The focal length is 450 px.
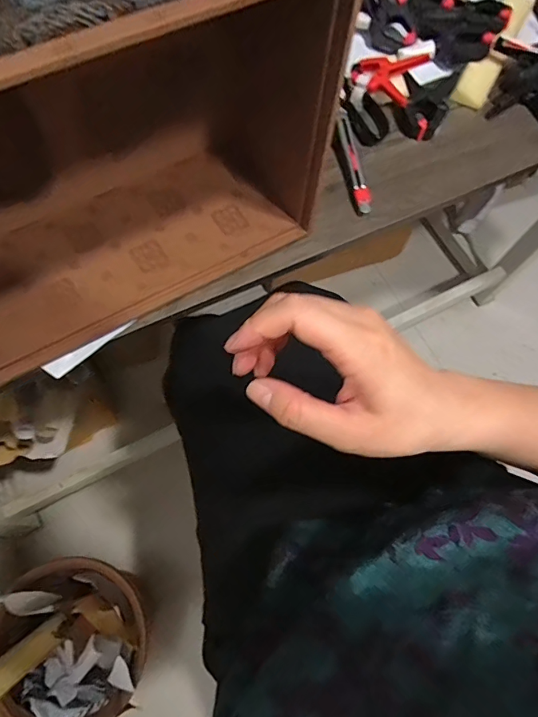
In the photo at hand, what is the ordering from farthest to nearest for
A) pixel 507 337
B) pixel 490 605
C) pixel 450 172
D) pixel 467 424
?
pixel 507 337, pixel 450 172, pixel 467 424, pixel 490 605

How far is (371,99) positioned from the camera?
1.788 feet

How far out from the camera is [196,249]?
0.46 metres

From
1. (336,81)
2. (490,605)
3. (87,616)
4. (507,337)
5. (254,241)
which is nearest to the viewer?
(490,605)

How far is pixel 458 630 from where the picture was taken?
0.706 ft

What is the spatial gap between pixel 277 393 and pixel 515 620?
15.4 centimetres

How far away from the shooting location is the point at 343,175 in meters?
0.52

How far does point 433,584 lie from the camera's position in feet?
0.79

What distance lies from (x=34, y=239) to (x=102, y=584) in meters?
0.62

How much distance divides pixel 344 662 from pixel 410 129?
54.2cm

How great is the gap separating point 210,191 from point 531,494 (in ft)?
1.33

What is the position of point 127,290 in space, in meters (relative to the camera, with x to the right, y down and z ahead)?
(-0.139, -0.067, 0.441)

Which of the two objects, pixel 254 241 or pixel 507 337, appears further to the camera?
pixel 507 337

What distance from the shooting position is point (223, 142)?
1.577ft

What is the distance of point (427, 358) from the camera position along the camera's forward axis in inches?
48.74

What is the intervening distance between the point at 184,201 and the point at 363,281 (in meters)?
0.88

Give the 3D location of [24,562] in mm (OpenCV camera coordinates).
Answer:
(-551, 460, 1014)

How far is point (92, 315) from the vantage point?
0.43m

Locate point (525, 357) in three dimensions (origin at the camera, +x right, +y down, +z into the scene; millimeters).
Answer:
(709, -2, 1243)

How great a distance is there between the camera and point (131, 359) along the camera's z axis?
1.07m

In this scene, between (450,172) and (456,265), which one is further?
(456,265)

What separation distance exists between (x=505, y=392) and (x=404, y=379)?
9.7 centimetres

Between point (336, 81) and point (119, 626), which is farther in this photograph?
point (119, 626)
